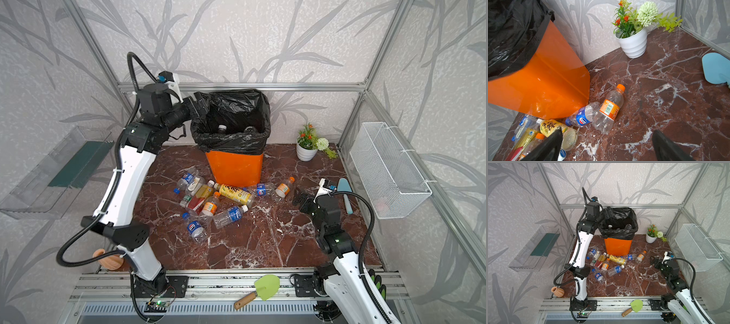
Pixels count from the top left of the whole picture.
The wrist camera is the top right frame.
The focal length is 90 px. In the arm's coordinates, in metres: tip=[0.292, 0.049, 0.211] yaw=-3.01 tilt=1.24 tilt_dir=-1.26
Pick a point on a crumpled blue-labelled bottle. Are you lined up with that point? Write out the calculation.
Crumpled blue-labelled bottle: pixel (583, 116)
Going straight down, the gripper lands at: (642, 153)
Error right in the image ≈ -0.167 m
Error up in the image ≈ 0.105 m
Image right, in the arm's axes = (cos(yaw), sin(yaw)) = (cos(-3.01), sin(-3.01)) = (-0.991, -0.131)
Image up, in the arm's axes = (-sin(yaw), cos(yaw)) = (0.131, -0.991)
Move = error right × image right + error up × image up = -0.167 × (-0.991, -0.131) + 0.105 × (0.131, -0.991) = (0.179, -0.082) m
Target = tip + move = (0.292, 0.049) + (0.179, -0.082) = (0.471, -0.033) m
Length of the move = √(0.179² + (-0.082)²) = 0.197 m
Lined up (within 0.02 m)? 0.197 ≥ 0.02, so no
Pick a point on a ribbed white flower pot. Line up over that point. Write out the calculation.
Ribbed white flower pot: pixel (633, 43)
Going straight down, the gripper lands at: (642, 153)
Error right in the image ≈ 0.068 m (as if seen from straight overhead; perspective puts the point's pixel left of the landing spot)
Error up in the image ≈ 0.321 m
Image right, in the arm's axes = (cos(yaw), sin(yaw)) = (cos(-3.01), sin(-3.01)) = (-0.991, -0.131)
Image up, in the arm's axes = (-sin(yaw), cos(yaw)) = (0.131, -0.991)
Move = error right × image right + error up × image up = 0.068 × (-0.991, -0.131) + 0.321 × (0.131, -0.991) = (-0.025, -0.327) m
Target = tip + move = (0.292, 0.049) + (-0.025, -0.327) = (0.267, -0.278) m
Length of the move = √((-0.025)² + (-0.327)²) = 0.328 m
Lined up already (within 0.02 m)? 0.328 ≥ 0.02, so no
